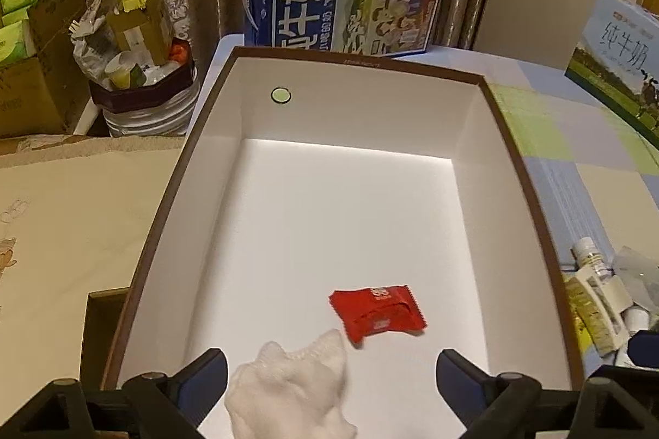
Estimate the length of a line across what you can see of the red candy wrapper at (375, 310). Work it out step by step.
Actual span: about 6.0 cm
Edge pixels: (341, 318), (415, 303)
Span in pixels = sqrt((415 - 341)^2 + (318 - 303)^2) = 76 px
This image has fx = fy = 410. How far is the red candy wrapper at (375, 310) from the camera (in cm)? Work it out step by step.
Depth = focal length * actual span / span in pixels = 410 * 6.0 / 76 = 32.4 cm
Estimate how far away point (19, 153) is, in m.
0.790
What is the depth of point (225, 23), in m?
1.339
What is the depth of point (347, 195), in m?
0.394
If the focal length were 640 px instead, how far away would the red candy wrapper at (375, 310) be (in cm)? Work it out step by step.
Depth = focal length * actual span / span in pixels = 640 * 6.0 / 76 = 50.5 cm
